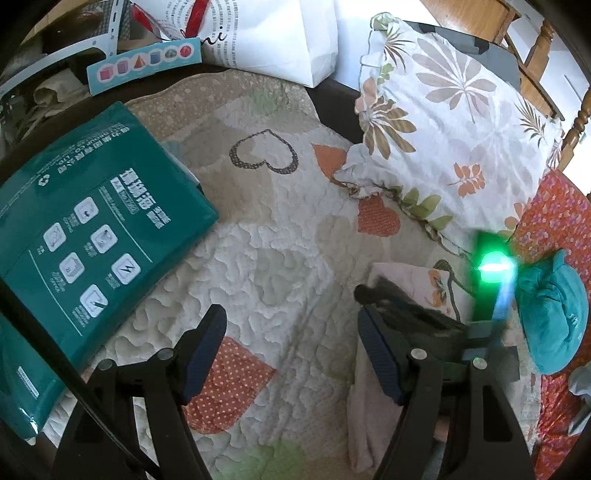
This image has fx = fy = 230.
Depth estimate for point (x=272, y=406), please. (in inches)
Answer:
6.2 in
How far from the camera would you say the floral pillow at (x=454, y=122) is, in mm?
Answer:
272 mm
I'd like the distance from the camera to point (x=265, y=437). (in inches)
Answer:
5.6 in
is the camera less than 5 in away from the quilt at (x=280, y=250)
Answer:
no
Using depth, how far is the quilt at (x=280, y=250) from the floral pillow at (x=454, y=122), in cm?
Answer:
36.7 cm
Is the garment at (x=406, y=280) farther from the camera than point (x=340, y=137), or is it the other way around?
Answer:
point (x=340, y=137)
